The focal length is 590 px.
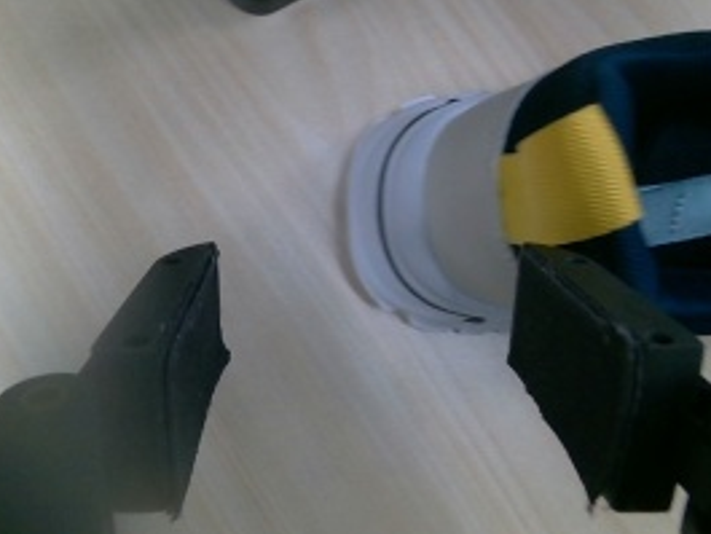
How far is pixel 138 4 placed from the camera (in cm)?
19.3

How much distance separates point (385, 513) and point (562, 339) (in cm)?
14.2

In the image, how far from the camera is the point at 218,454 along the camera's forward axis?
0.649 ft

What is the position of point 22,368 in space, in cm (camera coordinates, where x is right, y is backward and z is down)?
(-11.2, -18.9, 3.4)

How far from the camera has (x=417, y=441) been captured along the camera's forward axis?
208 millimetres

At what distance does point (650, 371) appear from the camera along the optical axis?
0.070m

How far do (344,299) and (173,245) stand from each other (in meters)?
0.062

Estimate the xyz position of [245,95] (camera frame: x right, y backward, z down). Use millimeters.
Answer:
(-38, -198, -59)

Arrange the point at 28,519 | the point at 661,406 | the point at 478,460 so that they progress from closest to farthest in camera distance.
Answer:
1. the point at 28,519
2. the point at 661,406
3. the point at 478,460

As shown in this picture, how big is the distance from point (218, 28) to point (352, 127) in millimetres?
58

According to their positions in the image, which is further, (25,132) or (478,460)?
(478,460)

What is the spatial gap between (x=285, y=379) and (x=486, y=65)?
5.19 inches

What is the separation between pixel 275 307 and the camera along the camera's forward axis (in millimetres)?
200

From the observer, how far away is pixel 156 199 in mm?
194

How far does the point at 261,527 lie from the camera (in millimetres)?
200

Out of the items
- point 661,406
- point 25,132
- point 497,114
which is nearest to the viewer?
point 661,406

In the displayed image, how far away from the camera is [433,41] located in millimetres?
208

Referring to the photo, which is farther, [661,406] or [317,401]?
[317,401]

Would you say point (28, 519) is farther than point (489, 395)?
No

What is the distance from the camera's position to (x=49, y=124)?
0.623ft

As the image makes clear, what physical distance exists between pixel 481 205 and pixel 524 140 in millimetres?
18

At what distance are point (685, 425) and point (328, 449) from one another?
147 mm

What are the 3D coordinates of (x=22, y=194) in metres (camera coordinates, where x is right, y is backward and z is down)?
(-0.113, -0.189, -0.024)
